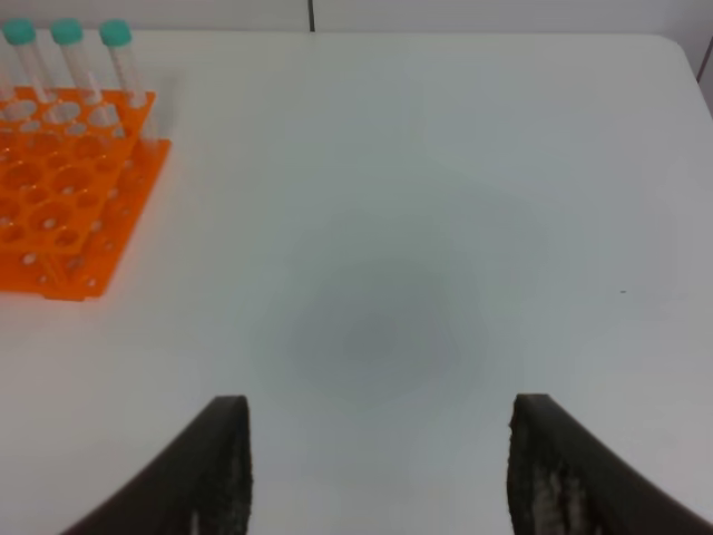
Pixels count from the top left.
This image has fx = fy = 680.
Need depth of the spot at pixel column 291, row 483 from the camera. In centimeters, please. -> roughly 37.7 centimeters
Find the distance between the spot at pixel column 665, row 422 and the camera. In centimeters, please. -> roughly 39.7 centimeters
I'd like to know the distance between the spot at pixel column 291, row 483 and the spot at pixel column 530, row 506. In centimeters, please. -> roughly 29.0 centimeters
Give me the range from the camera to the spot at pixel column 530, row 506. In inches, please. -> roughly 4.2 inches
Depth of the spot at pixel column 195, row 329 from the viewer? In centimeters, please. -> roughly 44.9 centimeters
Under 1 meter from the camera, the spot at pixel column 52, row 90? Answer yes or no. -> yes
